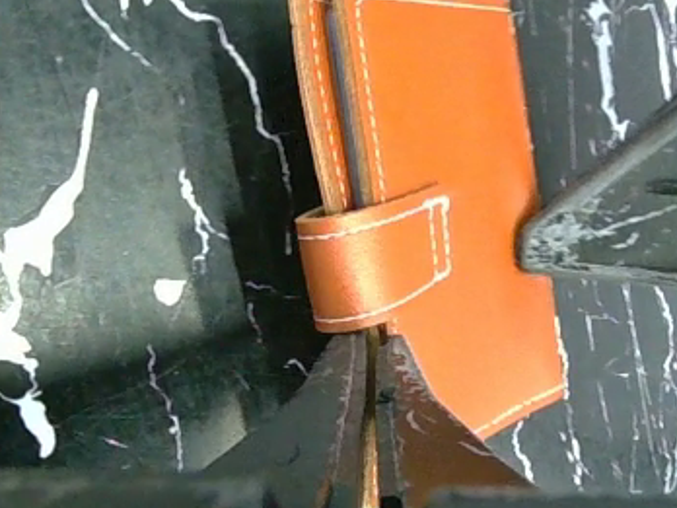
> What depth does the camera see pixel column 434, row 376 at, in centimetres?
11.6
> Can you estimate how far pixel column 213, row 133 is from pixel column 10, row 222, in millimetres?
42
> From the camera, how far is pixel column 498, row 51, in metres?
0.180
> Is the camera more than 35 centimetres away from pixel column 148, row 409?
No
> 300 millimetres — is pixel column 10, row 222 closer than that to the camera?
Yes
